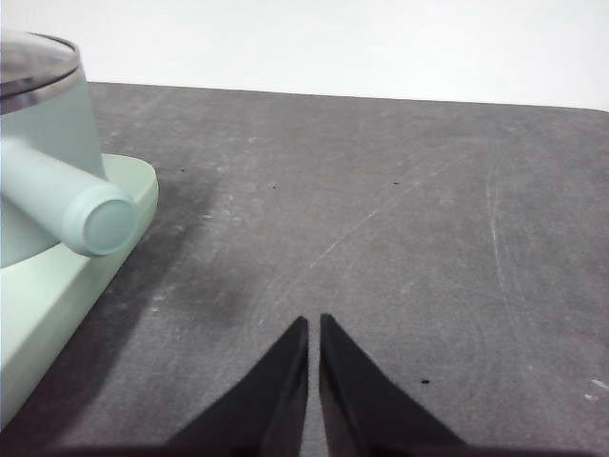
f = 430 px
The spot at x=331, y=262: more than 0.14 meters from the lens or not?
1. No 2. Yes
2. Yes
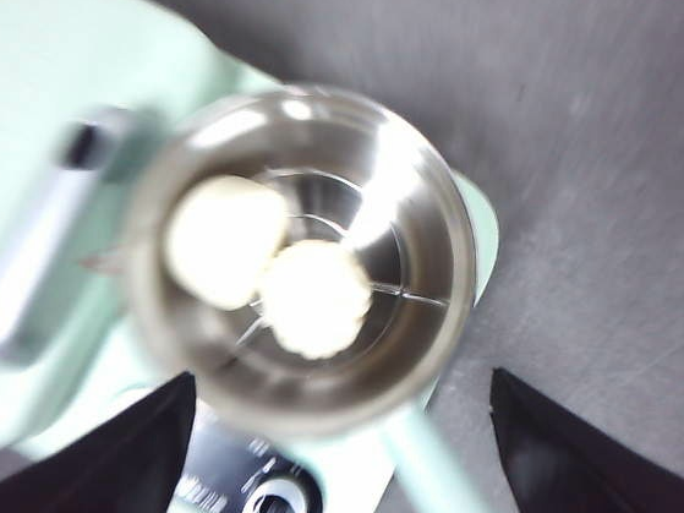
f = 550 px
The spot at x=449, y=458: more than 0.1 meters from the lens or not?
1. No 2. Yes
2. Yes
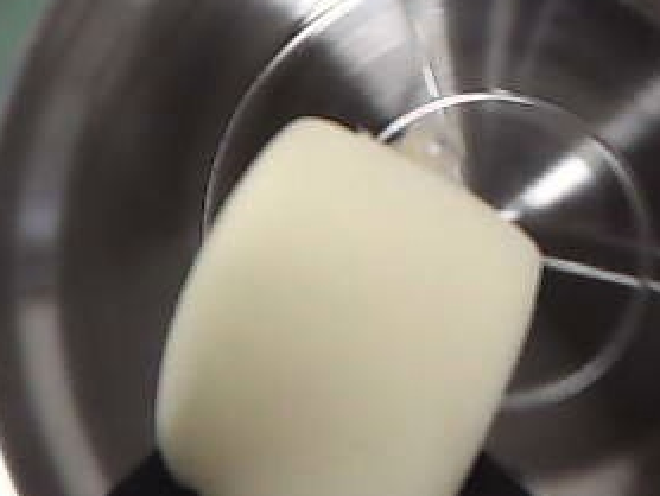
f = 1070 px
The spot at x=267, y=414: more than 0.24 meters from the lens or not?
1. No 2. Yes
1. No
